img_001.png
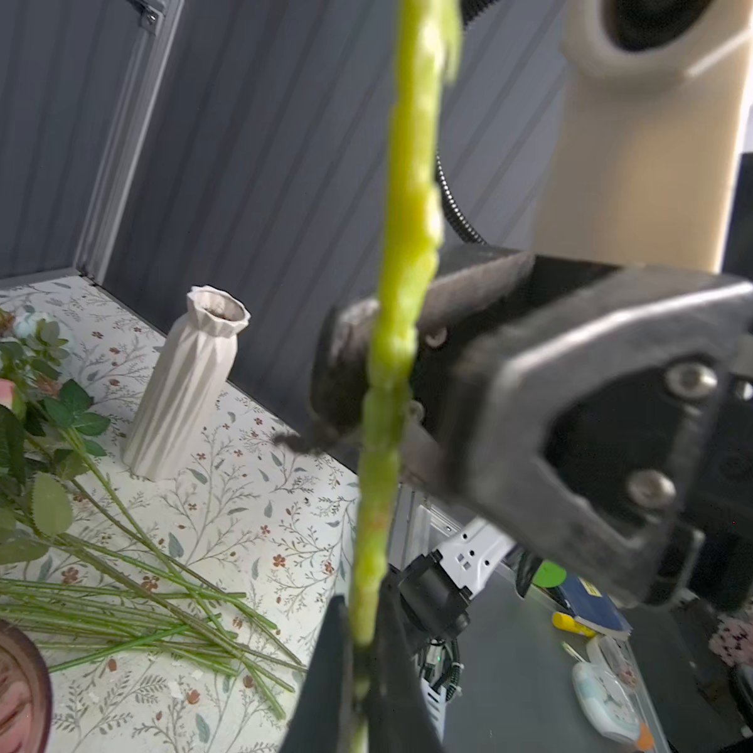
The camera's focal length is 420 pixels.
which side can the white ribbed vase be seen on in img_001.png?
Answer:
left
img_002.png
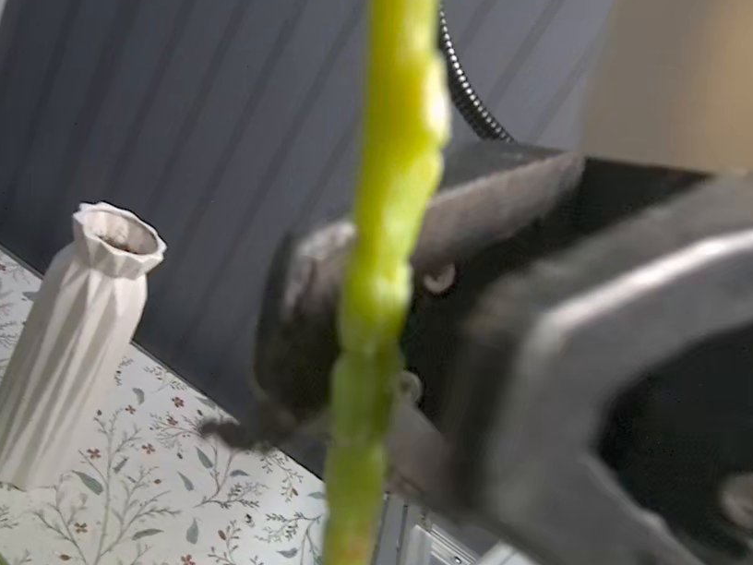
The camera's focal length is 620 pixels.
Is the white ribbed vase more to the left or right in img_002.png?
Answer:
left
